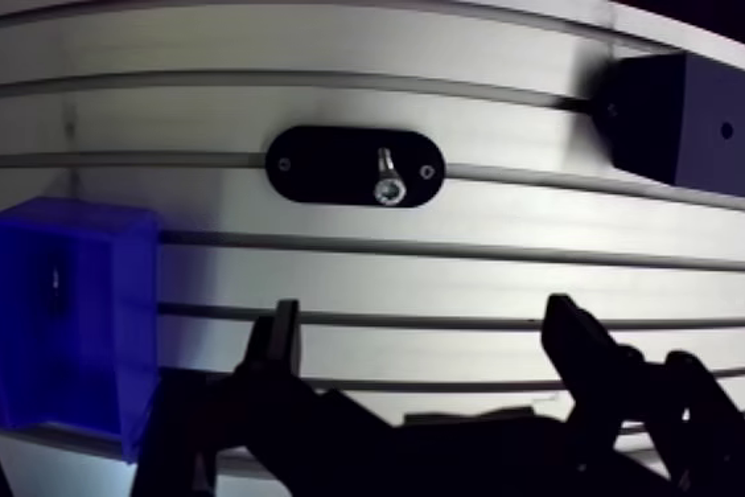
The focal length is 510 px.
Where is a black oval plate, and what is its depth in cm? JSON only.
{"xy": [305, 165], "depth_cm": 28.7}
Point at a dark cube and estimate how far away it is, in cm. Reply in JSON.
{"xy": [676, 118], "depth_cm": 22.1}
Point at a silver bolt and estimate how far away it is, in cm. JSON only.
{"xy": [383, 179], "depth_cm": 24.6}
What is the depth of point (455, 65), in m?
0.280
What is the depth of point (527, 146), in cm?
29.4
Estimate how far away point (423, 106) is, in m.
0.289
